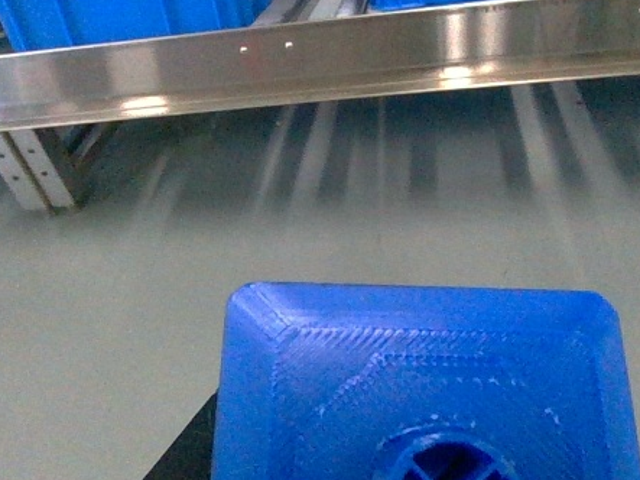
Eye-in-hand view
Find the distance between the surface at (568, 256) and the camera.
~34.3 inches.
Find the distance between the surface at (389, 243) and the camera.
~38.0 inches.
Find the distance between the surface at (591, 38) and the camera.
~26.9 inches.
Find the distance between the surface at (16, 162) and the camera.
~43.4 inches.
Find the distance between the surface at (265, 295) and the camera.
~2.7 inches.
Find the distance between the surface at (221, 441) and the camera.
~2.6 inches.
